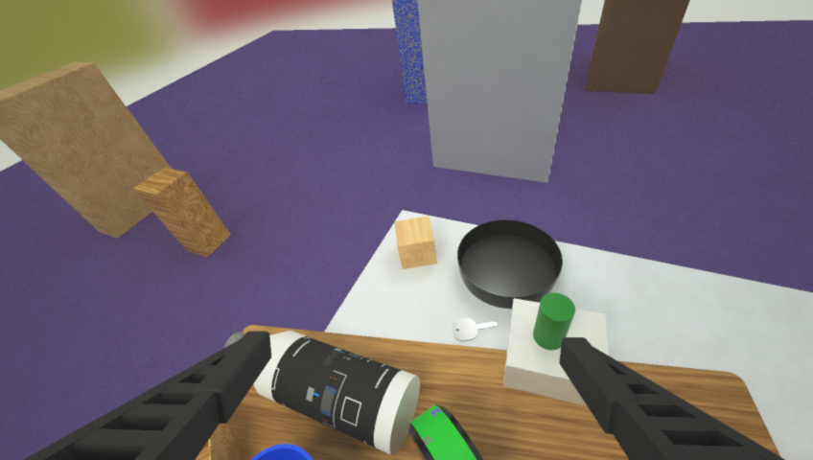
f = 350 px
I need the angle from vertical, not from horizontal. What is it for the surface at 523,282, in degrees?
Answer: 90
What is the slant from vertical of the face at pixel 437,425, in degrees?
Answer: 64
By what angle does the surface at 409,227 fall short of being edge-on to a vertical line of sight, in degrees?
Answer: 90
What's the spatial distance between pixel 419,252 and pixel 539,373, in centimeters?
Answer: 20.8
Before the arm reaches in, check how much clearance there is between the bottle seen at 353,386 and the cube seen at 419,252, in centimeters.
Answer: 14.6
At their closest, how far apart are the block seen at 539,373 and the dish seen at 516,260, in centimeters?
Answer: 1.6
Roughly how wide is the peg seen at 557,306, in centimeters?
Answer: 2.9
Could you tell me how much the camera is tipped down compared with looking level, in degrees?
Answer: 44
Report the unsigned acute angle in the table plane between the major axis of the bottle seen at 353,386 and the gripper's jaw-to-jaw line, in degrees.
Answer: 21
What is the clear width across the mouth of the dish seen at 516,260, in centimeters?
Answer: 12.6
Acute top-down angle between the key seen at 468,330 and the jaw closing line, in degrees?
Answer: 8
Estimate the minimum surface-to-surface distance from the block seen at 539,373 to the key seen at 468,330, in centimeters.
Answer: 1.4
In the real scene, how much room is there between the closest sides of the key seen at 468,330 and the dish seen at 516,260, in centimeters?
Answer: 2.2
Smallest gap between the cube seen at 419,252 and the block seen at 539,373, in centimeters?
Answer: 12.7
